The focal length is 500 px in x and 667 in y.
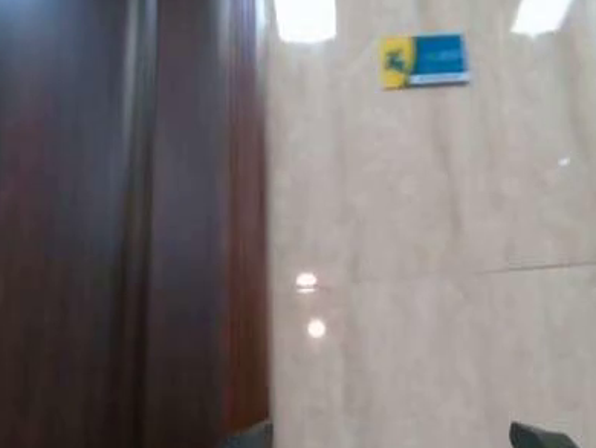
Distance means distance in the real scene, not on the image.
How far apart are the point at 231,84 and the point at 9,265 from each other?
0.35m

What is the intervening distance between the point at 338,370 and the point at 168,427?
231 millimetres

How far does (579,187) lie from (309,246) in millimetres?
349

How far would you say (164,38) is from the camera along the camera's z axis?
0.82 metres

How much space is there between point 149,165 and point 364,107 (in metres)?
0.32

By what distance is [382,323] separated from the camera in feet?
1.86

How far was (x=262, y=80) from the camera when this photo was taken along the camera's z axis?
658mm

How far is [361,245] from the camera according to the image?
597 mm

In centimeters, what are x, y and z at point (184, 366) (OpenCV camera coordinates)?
(-14.4, 13.7, 65.8)

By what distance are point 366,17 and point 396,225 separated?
0.24 meters

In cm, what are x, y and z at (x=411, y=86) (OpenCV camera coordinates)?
(15.3, -13.8, 65.9)

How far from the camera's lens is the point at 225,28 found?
0.69 m

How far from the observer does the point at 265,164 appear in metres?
0.62

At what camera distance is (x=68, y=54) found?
82.4cm

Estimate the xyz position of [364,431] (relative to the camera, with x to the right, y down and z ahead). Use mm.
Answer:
(73, 170, 530)

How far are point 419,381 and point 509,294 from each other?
13.7cm

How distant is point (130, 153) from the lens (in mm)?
762

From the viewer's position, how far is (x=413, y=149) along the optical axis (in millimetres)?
632
